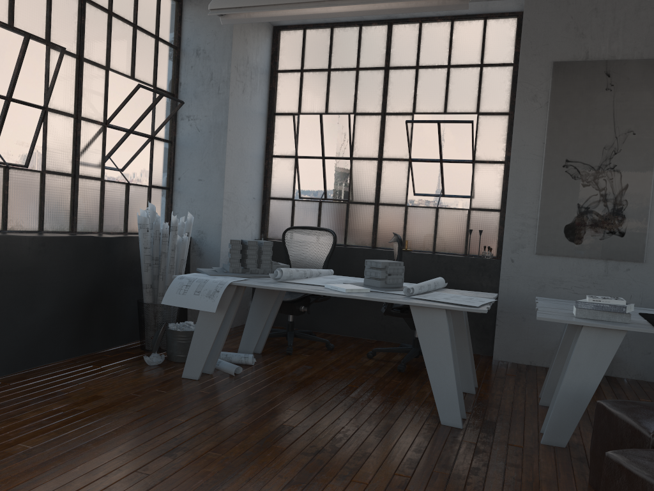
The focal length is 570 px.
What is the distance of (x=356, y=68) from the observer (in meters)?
5.75

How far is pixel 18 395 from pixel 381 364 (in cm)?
261

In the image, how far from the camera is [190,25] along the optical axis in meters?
5.42

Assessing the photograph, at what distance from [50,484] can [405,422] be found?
6.07ft

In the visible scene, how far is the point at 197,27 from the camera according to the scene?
540 centimetres

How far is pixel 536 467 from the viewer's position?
2764mm

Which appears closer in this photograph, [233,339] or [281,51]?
[233,339]

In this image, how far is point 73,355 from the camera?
13.7 ft

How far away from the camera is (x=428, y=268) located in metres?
5.43

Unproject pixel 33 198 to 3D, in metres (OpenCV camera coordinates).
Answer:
(-2.11, -0.45, 4.06)

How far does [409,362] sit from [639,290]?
198 centimetres

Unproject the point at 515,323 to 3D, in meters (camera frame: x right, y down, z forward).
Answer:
(1.67, 0.55, 5.02)

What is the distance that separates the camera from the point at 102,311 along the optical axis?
444cm

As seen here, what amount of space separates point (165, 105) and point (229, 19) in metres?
1.08

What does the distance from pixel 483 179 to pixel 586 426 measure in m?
2.63

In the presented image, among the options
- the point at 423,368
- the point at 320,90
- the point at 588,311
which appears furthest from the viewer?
the point at 320,90

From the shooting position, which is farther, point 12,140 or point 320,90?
point 320,90

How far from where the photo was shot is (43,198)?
4130 millimetres

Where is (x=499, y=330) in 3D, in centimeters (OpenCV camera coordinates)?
(155, 62, 507)

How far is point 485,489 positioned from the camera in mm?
2479

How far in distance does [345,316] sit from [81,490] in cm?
371

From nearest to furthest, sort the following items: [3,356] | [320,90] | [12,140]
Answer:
[3,356] → [12,140] → [320,90]

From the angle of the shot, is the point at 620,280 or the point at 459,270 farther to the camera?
the point at 459,270
